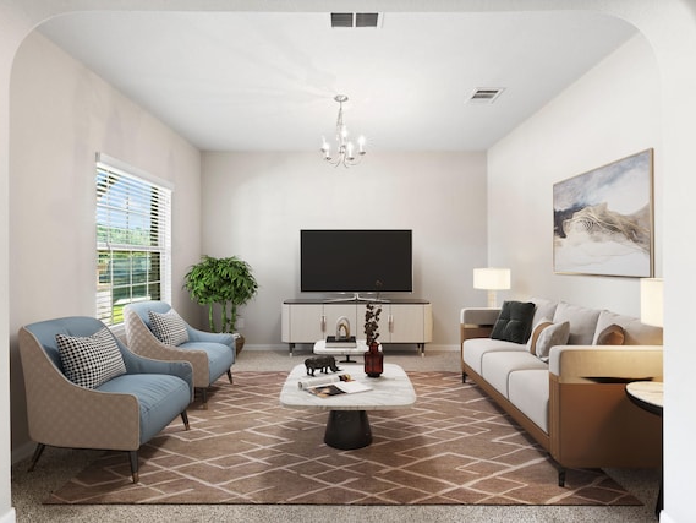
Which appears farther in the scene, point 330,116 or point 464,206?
point 464,206

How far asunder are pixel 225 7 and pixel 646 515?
300cm

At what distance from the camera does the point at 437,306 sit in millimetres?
6864

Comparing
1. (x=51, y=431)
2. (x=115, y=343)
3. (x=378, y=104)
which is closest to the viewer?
(x=51, y=431)

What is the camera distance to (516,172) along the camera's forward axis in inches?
225

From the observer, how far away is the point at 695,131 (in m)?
1.89

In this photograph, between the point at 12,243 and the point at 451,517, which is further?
the point at 12,243

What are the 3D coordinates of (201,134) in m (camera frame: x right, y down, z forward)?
(-1.74, -1.51, 5.93)

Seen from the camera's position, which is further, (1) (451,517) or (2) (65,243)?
(2) (65,243)

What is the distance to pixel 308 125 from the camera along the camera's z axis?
18.1 ft

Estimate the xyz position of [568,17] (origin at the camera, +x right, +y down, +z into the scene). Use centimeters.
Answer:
(135, -149, 308)

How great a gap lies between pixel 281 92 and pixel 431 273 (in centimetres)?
343

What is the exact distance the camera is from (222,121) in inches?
212

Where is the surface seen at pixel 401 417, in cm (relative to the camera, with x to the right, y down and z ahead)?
(42, 121, 392)

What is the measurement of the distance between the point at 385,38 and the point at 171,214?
350cm

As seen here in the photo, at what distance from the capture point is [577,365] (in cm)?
270

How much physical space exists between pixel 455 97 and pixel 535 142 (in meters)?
1.13

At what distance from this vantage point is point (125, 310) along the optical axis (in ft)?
14.0

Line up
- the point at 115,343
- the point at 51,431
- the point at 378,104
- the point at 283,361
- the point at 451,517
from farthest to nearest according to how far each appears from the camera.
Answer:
the point at 283,361 > the point at 378,104 > the point at 115,343 > the point at 51,431 > the point at 451,517

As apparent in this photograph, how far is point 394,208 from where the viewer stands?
6870mm

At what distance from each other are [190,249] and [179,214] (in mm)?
575

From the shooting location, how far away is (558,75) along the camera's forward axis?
160 inches

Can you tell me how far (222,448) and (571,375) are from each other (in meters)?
2.20
